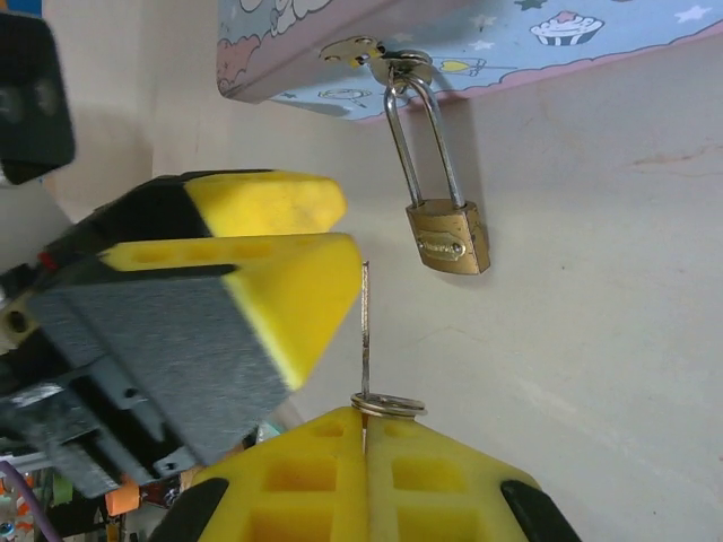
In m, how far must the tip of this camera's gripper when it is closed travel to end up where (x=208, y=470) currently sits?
0.04

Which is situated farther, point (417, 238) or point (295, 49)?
point (417, 238)

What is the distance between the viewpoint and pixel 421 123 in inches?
7.73

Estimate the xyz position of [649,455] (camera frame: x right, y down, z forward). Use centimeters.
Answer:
(8.2, 5.2, 12.5)

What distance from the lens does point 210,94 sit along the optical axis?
42.7cm

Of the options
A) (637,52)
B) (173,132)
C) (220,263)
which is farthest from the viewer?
(173,132)

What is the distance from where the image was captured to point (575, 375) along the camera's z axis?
0.465ft

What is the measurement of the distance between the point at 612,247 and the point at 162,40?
0.64 meters

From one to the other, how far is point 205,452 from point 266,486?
55 mm

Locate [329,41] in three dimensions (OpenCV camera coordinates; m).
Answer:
(-0.009, -0.065, 0.125)

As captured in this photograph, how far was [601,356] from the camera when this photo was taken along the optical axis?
13.5 cm

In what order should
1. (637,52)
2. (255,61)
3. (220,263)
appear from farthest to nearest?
(255,61), (637,52), (220,263)

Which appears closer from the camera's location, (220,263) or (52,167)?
(220,263)

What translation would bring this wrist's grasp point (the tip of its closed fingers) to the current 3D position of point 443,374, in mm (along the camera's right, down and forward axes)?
(34, 10, 93)

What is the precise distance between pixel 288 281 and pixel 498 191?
9.8 cm

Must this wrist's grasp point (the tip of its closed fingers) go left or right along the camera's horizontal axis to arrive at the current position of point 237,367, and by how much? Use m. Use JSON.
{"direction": "left", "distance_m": 0.029}

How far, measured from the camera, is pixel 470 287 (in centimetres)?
17.6

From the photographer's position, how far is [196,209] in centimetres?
15.4

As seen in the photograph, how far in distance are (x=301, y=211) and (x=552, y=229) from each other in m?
0.09

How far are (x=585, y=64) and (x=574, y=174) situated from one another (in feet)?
0.11

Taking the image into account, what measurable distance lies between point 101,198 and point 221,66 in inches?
21.50

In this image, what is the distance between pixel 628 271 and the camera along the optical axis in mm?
129

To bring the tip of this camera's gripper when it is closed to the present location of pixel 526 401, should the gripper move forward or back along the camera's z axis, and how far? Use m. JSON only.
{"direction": "forward", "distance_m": 0.062}

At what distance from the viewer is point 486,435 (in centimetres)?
17.0

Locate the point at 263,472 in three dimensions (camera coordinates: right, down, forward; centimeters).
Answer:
(-1.4, 3.1, 6.7)

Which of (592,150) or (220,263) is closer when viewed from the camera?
(220,263)

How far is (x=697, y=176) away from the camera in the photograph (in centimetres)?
11.5
